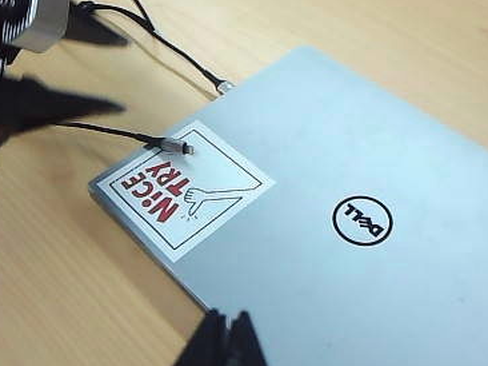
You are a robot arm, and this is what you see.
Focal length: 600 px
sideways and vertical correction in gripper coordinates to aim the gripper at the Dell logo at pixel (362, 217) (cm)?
5.4 cm to the right, 19.9 cm down
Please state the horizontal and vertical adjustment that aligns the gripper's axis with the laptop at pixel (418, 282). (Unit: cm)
8.5 cm to the right, 20.9 cm down
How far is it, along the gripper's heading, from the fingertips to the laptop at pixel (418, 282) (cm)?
roughly 20.0 cm
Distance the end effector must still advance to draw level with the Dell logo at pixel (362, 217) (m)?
roughly 0.247 m
